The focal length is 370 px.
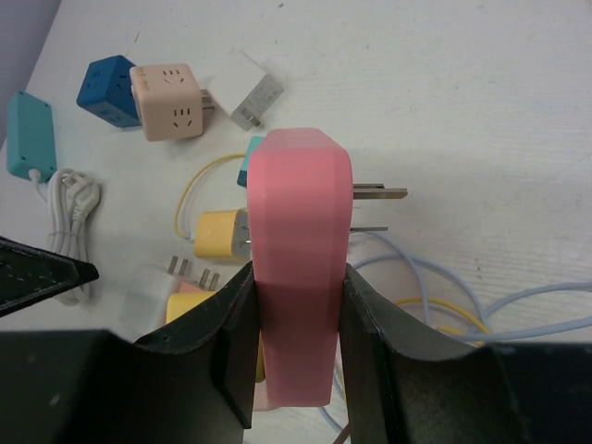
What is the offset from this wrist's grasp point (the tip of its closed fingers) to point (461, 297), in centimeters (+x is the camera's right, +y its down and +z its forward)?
(10.0, 2.5, 7.6)

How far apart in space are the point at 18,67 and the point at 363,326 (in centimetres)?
87.9

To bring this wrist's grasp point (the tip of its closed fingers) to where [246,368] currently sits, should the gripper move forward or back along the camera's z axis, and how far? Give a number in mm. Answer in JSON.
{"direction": "back", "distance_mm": 46}

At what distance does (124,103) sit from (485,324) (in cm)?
42.1

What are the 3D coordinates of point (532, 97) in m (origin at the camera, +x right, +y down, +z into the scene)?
(0.151, -0.086, 0.237)

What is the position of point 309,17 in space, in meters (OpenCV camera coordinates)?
(0.006, -0.209, 0.358)

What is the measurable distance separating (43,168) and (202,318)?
549 millimetres

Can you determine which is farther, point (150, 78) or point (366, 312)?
point (150, 78)

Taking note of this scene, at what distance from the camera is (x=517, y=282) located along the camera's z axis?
0.21 meters

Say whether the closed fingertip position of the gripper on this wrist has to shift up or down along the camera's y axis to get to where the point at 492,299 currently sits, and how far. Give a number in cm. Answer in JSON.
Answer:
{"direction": "down", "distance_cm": 2.5}

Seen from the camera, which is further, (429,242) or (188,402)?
(429,242)

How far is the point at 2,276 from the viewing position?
19.7 centimetres

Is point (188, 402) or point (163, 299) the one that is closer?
point (188, 402)

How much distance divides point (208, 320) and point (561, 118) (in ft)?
0.81

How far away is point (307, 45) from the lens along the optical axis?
34.9cm

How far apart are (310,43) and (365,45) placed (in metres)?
0.06

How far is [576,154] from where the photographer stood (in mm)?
216

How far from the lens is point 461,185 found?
0.800 ft

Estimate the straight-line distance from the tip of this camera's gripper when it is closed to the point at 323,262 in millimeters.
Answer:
40

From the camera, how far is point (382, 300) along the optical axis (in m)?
0.10

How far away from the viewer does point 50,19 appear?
2.355ft

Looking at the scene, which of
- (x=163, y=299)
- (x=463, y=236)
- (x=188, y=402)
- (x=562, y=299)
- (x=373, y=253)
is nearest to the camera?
(x=188, y=402)

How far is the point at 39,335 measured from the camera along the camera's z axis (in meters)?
0.04

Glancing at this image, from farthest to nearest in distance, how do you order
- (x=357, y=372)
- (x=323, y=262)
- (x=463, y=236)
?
1. (x=463, y=236)
2. (x=323, y=262)
3. (x=357, y=372)

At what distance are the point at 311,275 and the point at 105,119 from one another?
1.447ft

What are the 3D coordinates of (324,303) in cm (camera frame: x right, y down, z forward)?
(0.7, 2.6, 12.3)

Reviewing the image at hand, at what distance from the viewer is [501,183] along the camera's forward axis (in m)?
0.23
